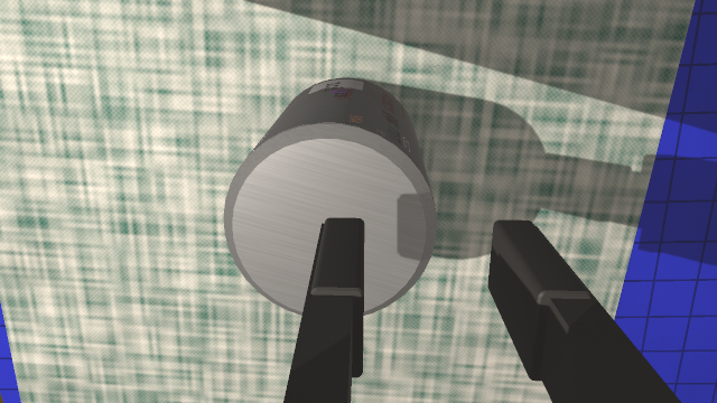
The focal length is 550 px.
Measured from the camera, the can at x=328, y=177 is 18.0 centimetres away.
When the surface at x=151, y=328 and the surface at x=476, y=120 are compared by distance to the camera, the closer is the surface at x=476, y=120.
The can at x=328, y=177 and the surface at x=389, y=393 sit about 21.1 centimetres from each other.
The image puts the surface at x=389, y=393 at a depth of 34.6 centimetres.
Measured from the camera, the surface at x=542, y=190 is 29.5 centimetres away.
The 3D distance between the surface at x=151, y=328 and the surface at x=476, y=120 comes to 22.6 centimetres.
